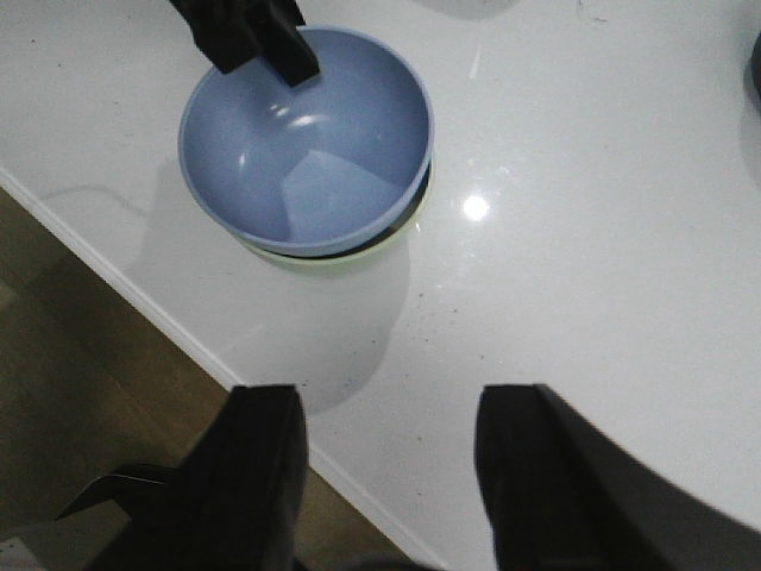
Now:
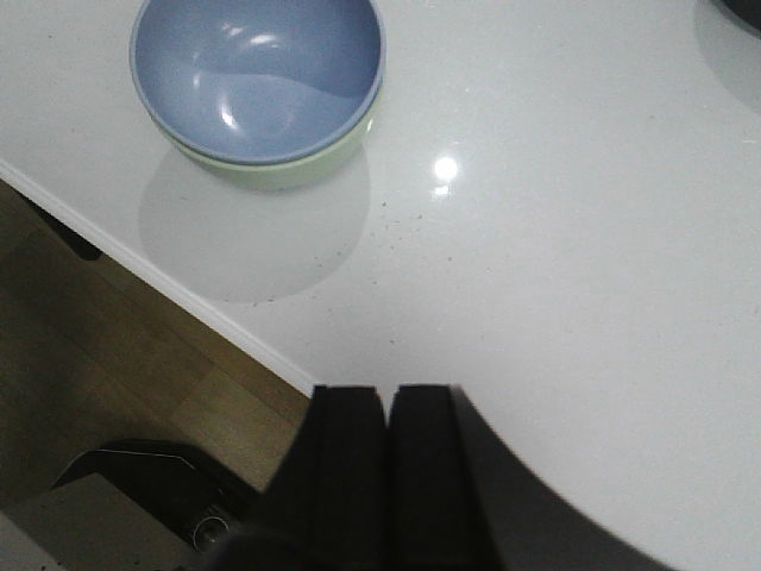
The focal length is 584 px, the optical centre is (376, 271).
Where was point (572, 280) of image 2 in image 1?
[607, 389]
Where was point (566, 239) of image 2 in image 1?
[603, 345]
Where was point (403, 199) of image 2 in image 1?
[439, 289]
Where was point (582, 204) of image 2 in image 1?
[621, 308]
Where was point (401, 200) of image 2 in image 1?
[437, 290]
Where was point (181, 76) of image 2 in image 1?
[230, 157]
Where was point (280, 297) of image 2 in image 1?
[309, 384]
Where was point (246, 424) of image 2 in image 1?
hidden
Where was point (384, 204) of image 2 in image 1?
[420, 293]
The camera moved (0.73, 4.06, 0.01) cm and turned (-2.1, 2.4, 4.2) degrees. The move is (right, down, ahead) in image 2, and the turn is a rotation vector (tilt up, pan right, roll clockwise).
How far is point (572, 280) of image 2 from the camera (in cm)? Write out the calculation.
Same point in image 1: (607, 389)
Lens distortion: small
With the camera's turn undone = (607, 389) rotated by (2.1, -2.4, -4.2) degrees = (585, 349)
Parallax in y = 349 - 280 = 69 px
Pixels from centre = 349 - 271 = 78 px
Depth = (focal length · move down - pixels from centre · move ahead) / parallax = (584 · 4.06 - 78 · 0.01) / 69 = (2371.04 - 0.78) / 69 = 2370.26 / 69 = 34.4 cm
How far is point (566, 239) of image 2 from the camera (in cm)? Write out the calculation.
Same point in image 1: (603, 345)
Lens distortion: small
With the camera's turn undone = (603, 345) rotated by (2.1, -2.4, -4.2) degrees = (578, 307)
Parallax in y = 307 - 239 = 68 px
Pixels from centre = 307 - 271 = 36 px
Depth = (focal length · move down - pixels from centre · move ahead) / parallax = (584 · 4.06 - 36 · 0.01) / 68 = (2371.04 - 0.36) / 68 = 2370.68 / 68 = 34.9 cm
